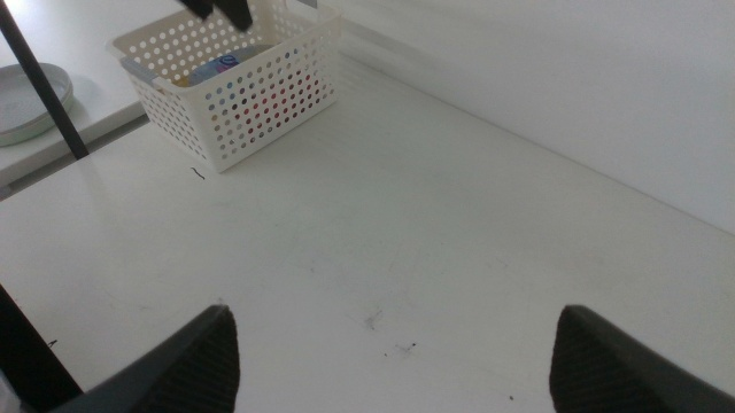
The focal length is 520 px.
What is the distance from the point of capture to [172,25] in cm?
71.6

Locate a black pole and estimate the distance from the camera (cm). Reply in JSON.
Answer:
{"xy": [41, 75], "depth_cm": 61.9}

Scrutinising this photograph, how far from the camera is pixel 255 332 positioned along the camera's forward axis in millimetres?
536

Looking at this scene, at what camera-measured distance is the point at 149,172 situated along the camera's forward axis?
2.307 ft

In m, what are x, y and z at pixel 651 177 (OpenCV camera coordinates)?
(0.356, -0.036, 0.656)

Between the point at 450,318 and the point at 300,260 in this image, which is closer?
the point at 450,318

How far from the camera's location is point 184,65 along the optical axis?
762 mm

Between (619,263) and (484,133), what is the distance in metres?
0.259

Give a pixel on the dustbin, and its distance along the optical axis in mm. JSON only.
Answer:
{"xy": [264, 103], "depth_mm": 684}

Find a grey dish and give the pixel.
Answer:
[28,98]

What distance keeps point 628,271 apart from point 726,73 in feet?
0.745

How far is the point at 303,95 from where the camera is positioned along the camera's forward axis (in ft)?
2.412

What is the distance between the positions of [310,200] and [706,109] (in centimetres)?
45.9

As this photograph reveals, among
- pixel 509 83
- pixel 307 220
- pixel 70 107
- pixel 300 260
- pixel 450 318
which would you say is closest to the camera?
pixel 450 318

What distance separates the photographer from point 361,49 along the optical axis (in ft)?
2.985

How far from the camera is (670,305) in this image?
55.5cm

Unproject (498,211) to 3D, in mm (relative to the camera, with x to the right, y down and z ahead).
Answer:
(164, 8, 652)

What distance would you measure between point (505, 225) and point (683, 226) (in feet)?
0.701

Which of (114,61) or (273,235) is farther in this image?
(114,61)

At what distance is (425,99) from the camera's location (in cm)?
80.5
